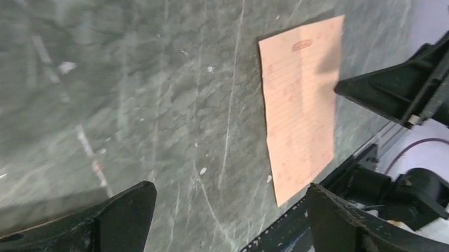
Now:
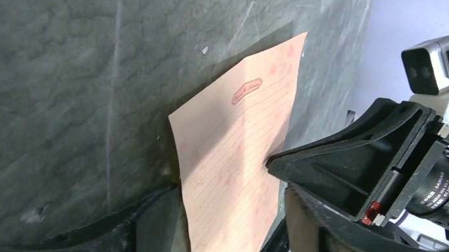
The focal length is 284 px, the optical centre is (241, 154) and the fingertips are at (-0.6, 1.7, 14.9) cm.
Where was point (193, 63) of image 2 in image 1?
[271, 22]
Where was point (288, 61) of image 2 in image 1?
[330, 33]
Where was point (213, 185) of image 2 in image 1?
[280, 95]
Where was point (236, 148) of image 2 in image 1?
[296, 80]
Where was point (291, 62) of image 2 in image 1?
[332, 34]
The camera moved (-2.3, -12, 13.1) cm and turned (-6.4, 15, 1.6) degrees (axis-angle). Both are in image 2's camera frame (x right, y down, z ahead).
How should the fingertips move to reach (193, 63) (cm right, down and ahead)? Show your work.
In image 1: (271, 22)
Lens distortion: small
Without the rotation = (271, 22) rotated by (6.4, -15, -1.6) degrees = (191, -20)
Shift in y = -20 - 63 = -83 px
Pixels from centre = -20 - 154 = -174 px
Depth = (focal length · move down - pixels from centre · move ahead) / shift = (284 · (-12) - (-174) · 13.1) / (-83) = (-3408 - (-2279.4)) / (-83) = -1128.6 / (-83) = 13.6 cm
Right of the camera = (x - centre x) · depth / focal length = (193 - 241) · 13.6 / 284 = -2.3 cm
Down from the camera = (y - centre y) · depth / focal length = (63 - 154) · 13.6 / 284 = -4.4 cm
From the fingertips = (right, down, depth) - fingertips = (-2.3, -4.4, 13.6) - (-0.6, 1.7, 14.9) = (-1.7, -6.1, -1.3) cm
Between the fingers? no
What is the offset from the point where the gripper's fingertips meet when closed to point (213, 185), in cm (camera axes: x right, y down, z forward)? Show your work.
In image 1: (280, 95)
Lens distortion: small
Without the rotation = (280, 95) rotated by (6.4, -15, -1.6) degrees = (203, 61)
Shift in y = 61 - 185 = -124 px
Pixels from centre = 61 - 154 = -93 px
Depth = (focal length · move down - pixels from centre · move ahead) / shift = (284 · (-12) - (-93) · 13.1) / (-124) = (-3408 - (-1218.3)) / (-124) = -2189.7 / (-124) = 17.7 cm
Right of the camera = (x - centre x) · depth / focal length = (213 - 241) · 17.7 / 284 = -1.7 cm
Down from the camera = (y - centre y) · depth / focal length = (185 - 154) · 17.7 / 284 = 1.9 cm
From the fingertips = (right, down, depth) - fingertips = (-1.7, 1.9, 17.7) - (-0.6, 1.7, 14.9) = (-1.1, 0.2, 2.8) cm
Between the fingers? no
